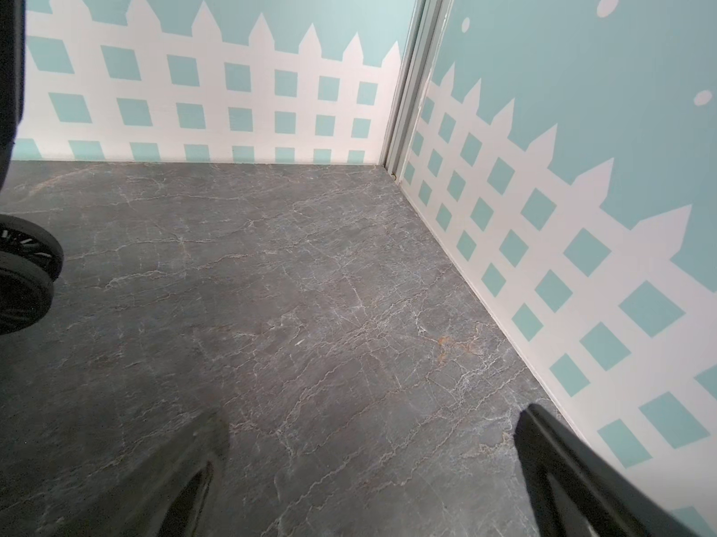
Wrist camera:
Query: What's the camera's distance to pixel (319, 93)? Tell me briefly.
Result: Around 441 mm.
Query: I wonder if pixel (251, 461) is further away from the camera than pixel (590, 40). (yes/no)
Result: no
Query: What's the depth to pixel (91, 275)? Tell me briefly.
Result: About 262 mm from the camera.
